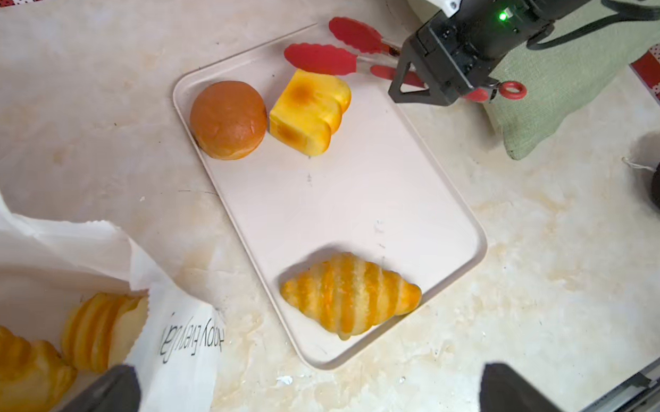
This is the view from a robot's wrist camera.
3D distance between point (239,299) and point (370,189)	8.0 in
point (370,189) depth estimate	18.2 in
point (224,234) depth estimate	16.2 in
measured depth of point (400,342)	16.3 in
point (239,299) z-depth	15.5 in
point (402,258) distance to camera	17.4 in
camera-to-point (429,208) distance	18.5 in
